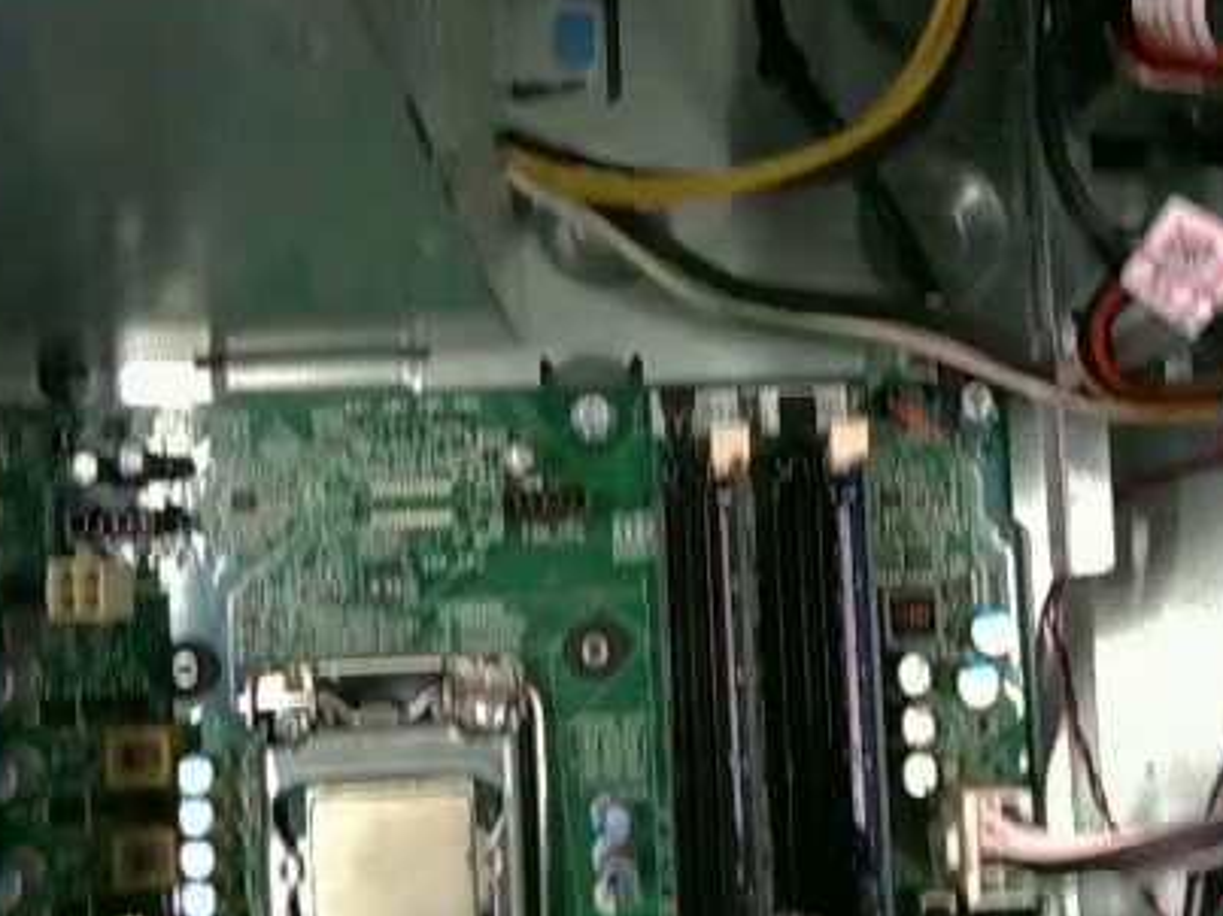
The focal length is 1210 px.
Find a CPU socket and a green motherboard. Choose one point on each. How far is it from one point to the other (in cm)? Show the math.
CPU socket: pixel (396, 826), depth ≈ 21.5 cm
Green motherboard: pixel (213, 771), depth ≈ 21.4 cm
Offset in the image plane ≈ 3.4 cm
Depth offset = 21.5 - 21.4 = 0.1 cm
Straight-line distance = √(offset in the image plane² + depth offset²) = √(3.4² + 0.1²) = 3.4 cm
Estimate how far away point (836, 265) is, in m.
0.239
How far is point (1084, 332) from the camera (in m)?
0.206
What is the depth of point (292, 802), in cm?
21.5
